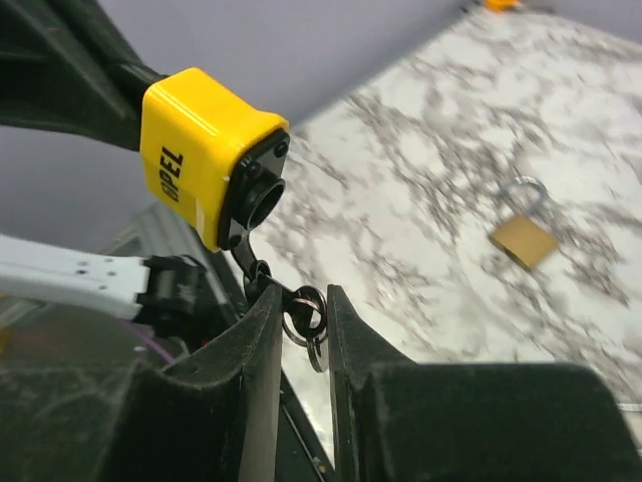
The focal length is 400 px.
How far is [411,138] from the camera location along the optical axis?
64.7 cm

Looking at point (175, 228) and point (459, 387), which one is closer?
point (459, 387)

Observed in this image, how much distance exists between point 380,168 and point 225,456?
60.5 cm

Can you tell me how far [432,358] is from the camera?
471mm

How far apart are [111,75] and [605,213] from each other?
1.851 ft

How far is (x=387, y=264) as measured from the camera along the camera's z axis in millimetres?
550

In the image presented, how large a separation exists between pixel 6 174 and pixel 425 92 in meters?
0.679

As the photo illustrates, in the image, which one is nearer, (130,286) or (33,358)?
(130,286)

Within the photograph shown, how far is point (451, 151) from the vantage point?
611 mm

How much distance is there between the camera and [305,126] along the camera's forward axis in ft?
2.422

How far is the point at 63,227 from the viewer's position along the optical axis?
26.86 inches

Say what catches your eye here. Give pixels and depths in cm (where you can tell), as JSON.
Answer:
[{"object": "key ring", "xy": [307, 319]}, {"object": "brass padlock", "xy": [524, 239], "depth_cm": 49.2}]

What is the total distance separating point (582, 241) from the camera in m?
0.486

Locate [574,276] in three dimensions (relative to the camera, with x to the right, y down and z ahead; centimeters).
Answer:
(30.1, 4.0, 46.9)

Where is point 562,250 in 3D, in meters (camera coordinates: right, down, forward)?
(0.298, 0.009, 0.488)

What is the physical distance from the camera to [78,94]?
0.405 feet

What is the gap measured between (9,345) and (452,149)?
0.822m

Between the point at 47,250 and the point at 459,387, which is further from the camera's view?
the point at 47,250
